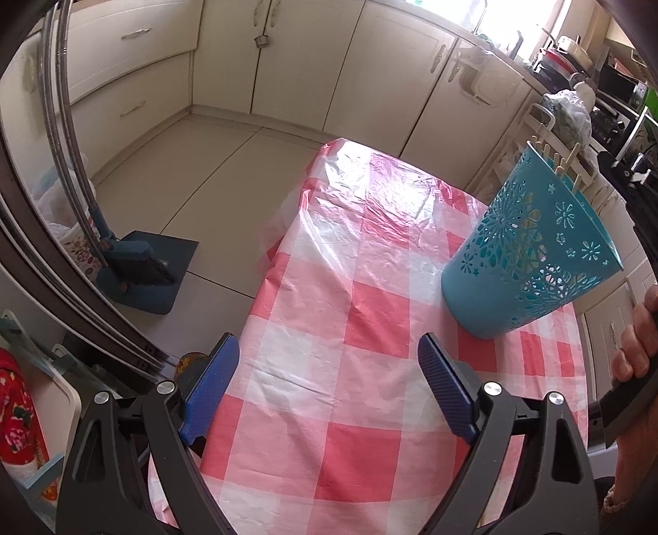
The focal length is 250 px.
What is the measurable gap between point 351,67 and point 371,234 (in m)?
0.931

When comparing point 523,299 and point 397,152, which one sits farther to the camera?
point 397,152

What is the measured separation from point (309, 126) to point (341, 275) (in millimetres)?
1069

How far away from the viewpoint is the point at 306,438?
0.429 ft

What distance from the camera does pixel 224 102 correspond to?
98.8cm

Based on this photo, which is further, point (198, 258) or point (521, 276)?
point (198, 258)

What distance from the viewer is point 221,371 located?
92 millimetres

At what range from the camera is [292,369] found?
0.509 ft

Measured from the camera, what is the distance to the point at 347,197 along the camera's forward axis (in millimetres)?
262

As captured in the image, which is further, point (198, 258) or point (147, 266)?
point (198, 258)

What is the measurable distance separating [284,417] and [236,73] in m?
1.272

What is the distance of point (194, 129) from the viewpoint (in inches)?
38.69

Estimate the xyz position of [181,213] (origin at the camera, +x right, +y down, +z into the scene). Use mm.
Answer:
(-475, -175, 720)

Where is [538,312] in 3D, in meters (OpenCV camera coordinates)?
(0.174, 0.037, 0.152)

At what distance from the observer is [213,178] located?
838mm

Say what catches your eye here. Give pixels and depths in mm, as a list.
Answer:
- checked tablecloth (329, 288): 196 mm

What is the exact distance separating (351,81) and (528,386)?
1.099 meters

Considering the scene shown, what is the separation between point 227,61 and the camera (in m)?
0.799
